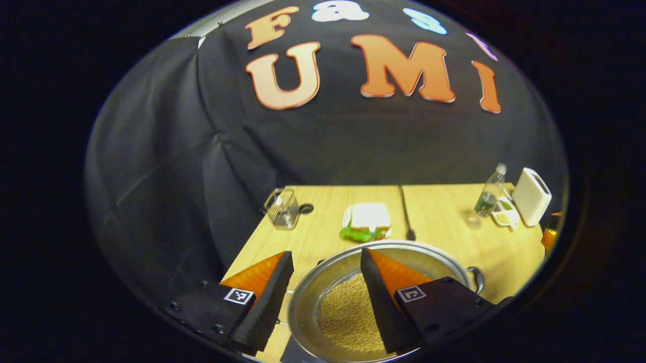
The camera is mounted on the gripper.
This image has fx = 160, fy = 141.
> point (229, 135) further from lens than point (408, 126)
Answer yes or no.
Yes.
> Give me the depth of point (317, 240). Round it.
0.50 m.
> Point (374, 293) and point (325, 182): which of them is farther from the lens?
Point (325, 182).
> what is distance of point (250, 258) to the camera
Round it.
0.45 m.
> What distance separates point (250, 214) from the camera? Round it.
0.92 m.
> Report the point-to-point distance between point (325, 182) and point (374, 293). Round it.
0.75 m.
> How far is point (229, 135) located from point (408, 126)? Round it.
0.86 m.
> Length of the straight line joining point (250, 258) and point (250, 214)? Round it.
0.52 m.
